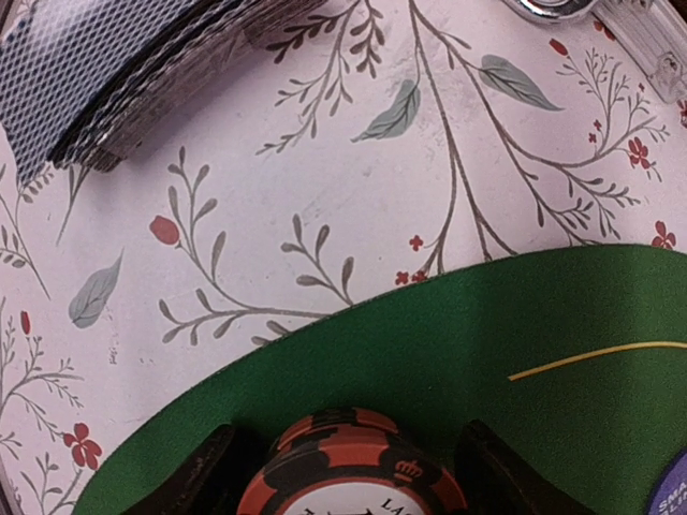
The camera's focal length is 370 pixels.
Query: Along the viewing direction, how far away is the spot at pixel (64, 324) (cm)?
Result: About 9.6 cm from the camera.
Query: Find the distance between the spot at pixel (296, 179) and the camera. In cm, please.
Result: I'd estimate 10.0 cm.
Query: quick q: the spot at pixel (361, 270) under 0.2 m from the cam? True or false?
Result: true
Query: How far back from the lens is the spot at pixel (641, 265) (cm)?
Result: It's about 10.0 cm away.
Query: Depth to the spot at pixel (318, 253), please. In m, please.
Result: Maybe 0.099 m.
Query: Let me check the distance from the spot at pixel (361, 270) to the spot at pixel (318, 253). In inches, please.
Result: I get 0.5 in.
